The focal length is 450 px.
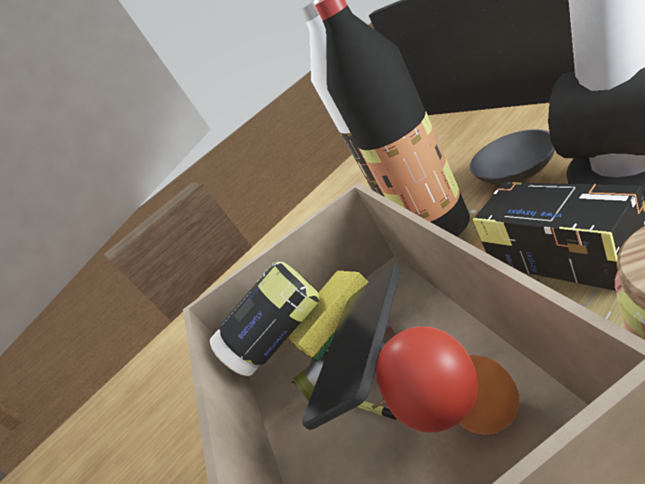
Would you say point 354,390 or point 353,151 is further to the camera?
point 353,151

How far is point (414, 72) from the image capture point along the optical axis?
3.175 ft

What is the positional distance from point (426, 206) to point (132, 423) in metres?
0.50

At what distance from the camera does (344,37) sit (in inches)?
18.02

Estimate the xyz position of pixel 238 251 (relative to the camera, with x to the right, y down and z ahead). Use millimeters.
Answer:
(-366, 41, 1945)

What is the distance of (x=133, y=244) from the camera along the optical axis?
1695mm

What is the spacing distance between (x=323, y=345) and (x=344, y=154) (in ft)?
7.82

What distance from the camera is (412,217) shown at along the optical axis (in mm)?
428

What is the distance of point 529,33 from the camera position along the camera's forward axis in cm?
73.6

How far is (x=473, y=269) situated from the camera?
363 millimetres

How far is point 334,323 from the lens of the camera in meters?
0.44

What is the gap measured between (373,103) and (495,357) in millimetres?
281

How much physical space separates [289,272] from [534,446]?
0.841ft

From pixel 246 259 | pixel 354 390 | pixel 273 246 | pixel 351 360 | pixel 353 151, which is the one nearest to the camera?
pixel 354 390

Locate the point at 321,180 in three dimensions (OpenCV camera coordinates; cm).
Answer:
(-0.5, -35.8, 261.1)

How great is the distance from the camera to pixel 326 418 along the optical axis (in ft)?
1.03

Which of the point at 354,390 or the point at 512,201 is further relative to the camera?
the point at 512,201
